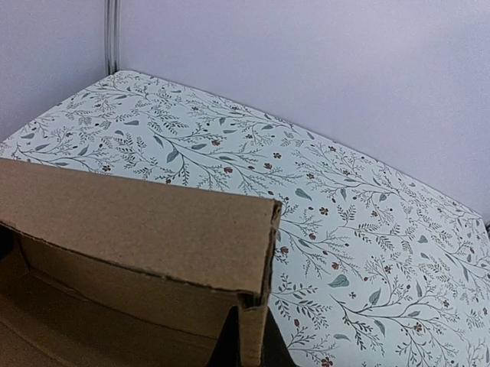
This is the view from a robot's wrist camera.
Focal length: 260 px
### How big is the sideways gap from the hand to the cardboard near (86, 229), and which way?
Maybe 5.0 centimetres left.

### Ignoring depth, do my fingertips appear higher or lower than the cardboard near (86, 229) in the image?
In the image, the fingertips appear lower than the cardboard near (86, 229).

